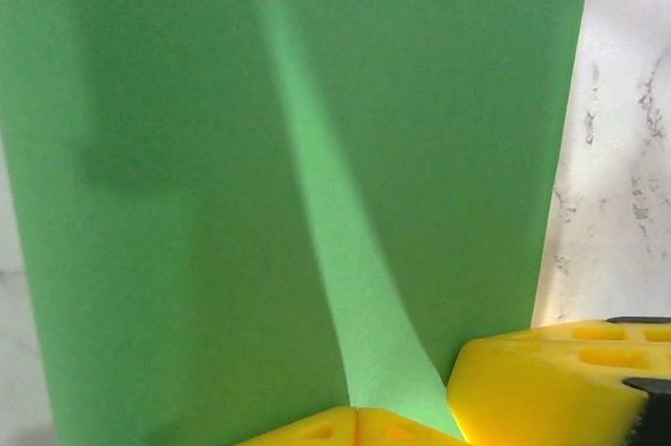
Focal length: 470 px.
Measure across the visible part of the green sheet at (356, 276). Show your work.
Actual span ≈ 9.4 cm
Endpoints: (29, 276), (537, 276)
Span in the image = 537 - 29 = 508 px
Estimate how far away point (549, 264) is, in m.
0.106
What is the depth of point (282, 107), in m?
0.069
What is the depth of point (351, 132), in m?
0.075
